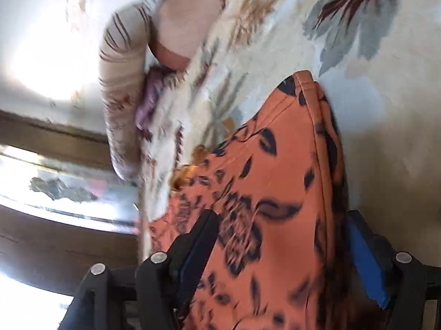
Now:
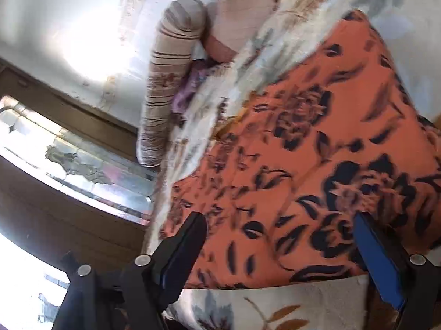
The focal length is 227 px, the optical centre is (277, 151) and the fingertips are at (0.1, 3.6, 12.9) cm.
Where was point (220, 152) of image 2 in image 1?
[179, 209]
